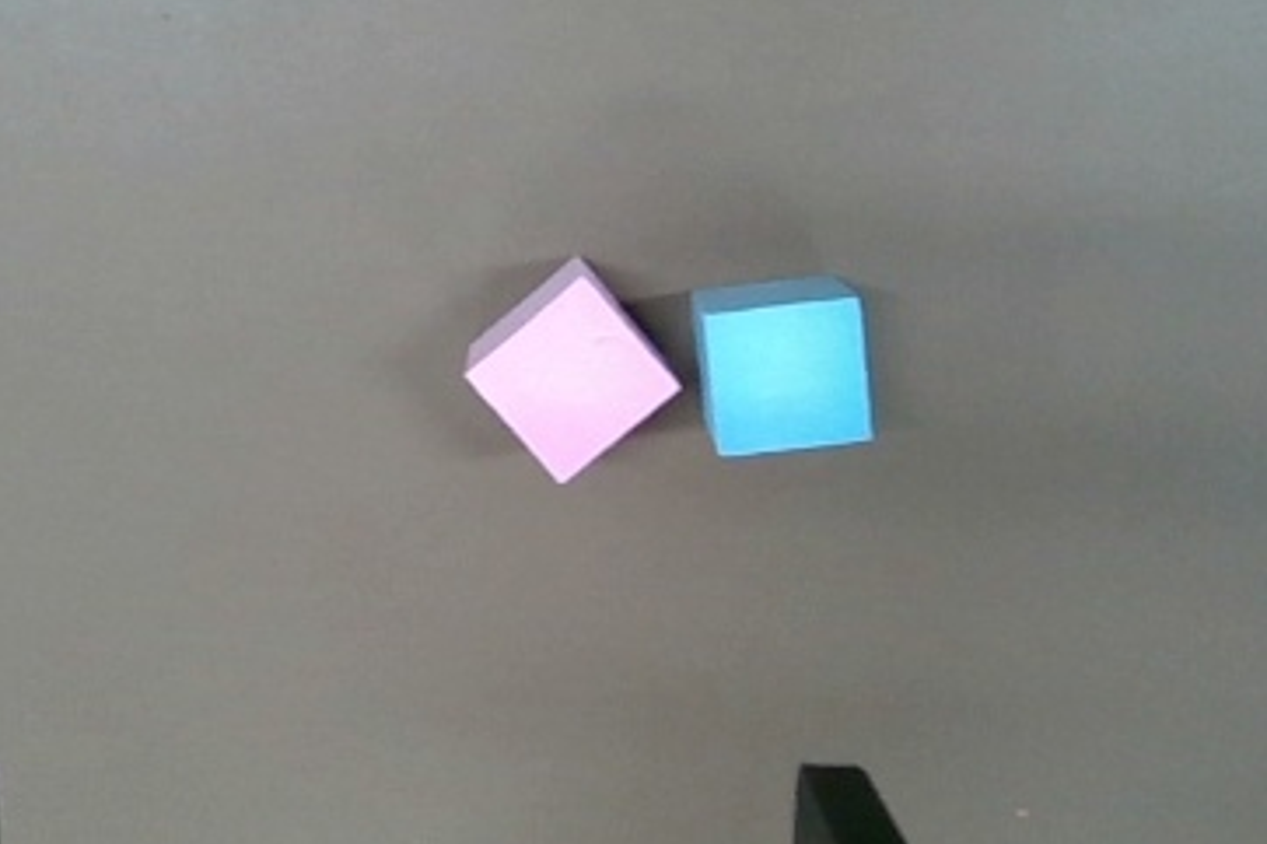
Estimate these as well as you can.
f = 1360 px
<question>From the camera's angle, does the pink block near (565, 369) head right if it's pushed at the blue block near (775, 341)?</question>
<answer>yes</answer>
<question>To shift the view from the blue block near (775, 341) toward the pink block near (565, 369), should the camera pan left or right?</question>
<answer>left</answer>
